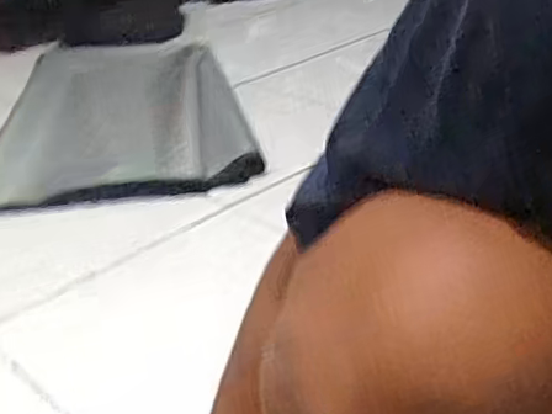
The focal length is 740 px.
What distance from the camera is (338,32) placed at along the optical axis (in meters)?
2.225

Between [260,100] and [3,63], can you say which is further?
[3,63]

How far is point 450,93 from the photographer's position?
253 millimetres

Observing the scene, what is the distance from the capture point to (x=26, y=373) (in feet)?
2.631

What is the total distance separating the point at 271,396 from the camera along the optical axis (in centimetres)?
27.4

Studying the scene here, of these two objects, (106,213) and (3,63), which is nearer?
(106,213)

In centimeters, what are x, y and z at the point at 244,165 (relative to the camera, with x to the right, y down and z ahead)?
(-5.0, -6.6, 118.0)

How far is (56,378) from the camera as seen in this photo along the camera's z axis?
31.93 inches

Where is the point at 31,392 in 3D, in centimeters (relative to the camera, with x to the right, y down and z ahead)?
(-26.5, 20.1, 79.7)

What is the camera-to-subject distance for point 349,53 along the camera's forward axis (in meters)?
1.659

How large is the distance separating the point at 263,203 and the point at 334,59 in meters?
0.620

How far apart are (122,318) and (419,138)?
70.9cm

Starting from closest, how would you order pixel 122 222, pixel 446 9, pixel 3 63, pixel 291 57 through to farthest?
pixel 446 9 → pixel 122 222 → pixel 3 63 → pixel 291 57

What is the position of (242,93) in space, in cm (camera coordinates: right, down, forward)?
(-6.7, -22.4, 144.9)

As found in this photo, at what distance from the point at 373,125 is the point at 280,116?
3.585 feet

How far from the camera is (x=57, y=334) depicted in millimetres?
870

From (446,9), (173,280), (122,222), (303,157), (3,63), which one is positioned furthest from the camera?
(3,63)

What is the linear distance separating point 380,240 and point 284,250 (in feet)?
0.551

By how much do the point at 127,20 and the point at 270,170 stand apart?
56.40 inches

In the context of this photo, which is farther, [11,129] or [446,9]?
[11,129]

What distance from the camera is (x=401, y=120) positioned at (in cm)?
27.6

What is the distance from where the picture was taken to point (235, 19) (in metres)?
2.044

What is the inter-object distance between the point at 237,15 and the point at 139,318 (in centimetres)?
133.2
